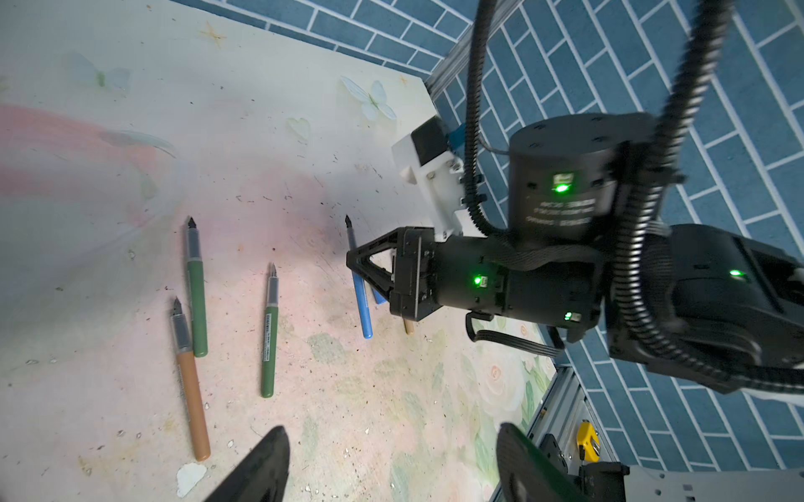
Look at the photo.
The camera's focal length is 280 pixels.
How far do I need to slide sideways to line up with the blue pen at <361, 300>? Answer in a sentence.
With respect to the gripper tips, the lateral displacement of the blue pen at <361, 300> is 3.3 cm to the left.

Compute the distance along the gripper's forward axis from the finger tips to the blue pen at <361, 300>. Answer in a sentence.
Measured along the approach axis, the fingertips are short of the blue pen at <361, 300> by 18.6 cm.

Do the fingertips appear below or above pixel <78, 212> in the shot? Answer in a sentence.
In the shot, the fingertips are below pixel <78, 212>.

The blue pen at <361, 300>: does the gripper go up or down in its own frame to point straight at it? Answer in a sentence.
For pointing at the blue pen at <361, 300>, the required vertical shift in gripper coordinates is down.

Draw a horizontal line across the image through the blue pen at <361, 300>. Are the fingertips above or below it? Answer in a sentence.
The fingertips appear below the blue pen at <361, 300> in the image.

